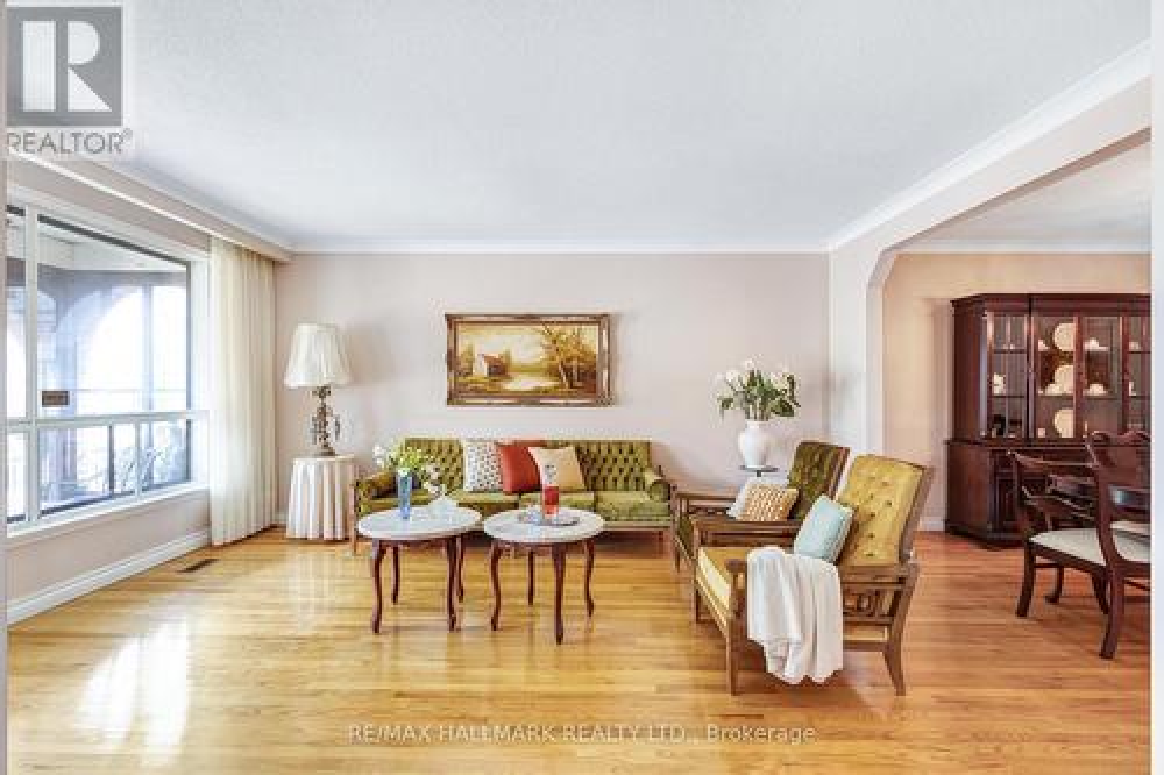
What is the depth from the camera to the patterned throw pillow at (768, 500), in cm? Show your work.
Edges: (742, 502), (794, 504)
Physical size across the line of sight ≈ 32.6 cm
Size in pixels = √((794 - 742)² + (504 - 502)²) = 52 px
Focal length ≈ 570 px
Distance = focal length · physical size / size in pixels = 570 · 32.6 / 52 = 357.3 cm
